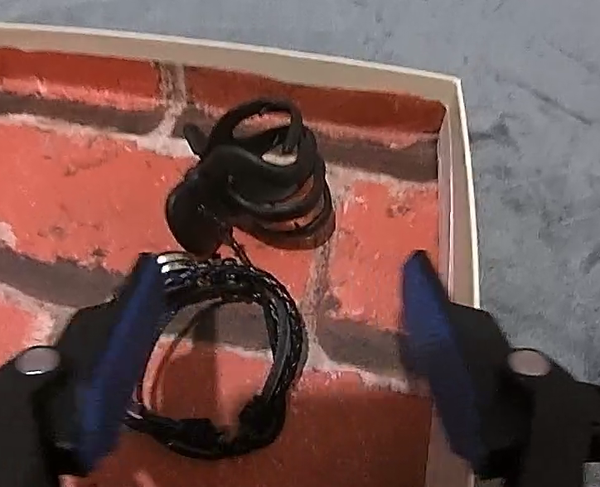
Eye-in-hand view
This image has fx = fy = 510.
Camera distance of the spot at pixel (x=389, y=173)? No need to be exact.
I'd estimate 20cm.
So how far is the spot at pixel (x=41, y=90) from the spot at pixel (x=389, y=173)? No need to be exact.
roughly 17cm
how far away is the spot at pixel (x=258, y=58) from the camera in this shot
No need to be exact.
Somewhere near 20cm.
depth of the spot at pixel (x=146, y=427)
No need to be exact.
14cm, roughly.
